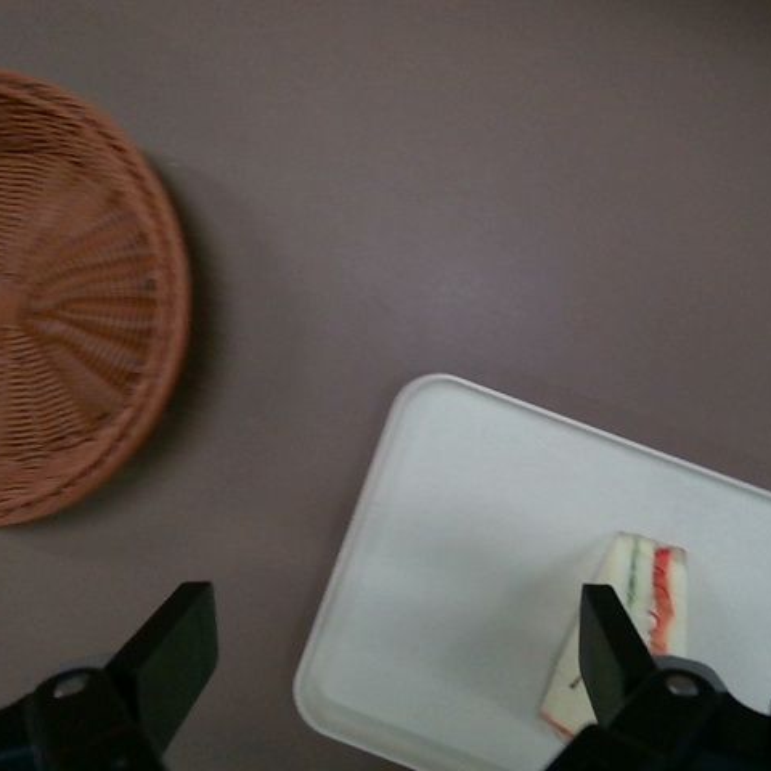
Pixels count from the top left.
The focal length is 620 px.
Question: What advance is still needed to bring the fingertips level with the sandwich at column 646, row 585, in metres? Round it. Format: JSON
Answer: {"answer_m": 0.22}

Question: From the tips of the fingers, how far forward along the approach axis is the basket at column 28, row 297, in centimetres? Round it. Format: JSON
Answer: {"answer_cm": 29}

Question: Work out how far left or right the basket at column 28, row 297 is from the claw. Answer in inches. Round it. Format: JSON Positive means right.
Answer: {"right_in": -11}

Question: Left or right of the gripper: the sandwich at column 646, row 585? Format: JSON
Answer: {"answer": "right"}

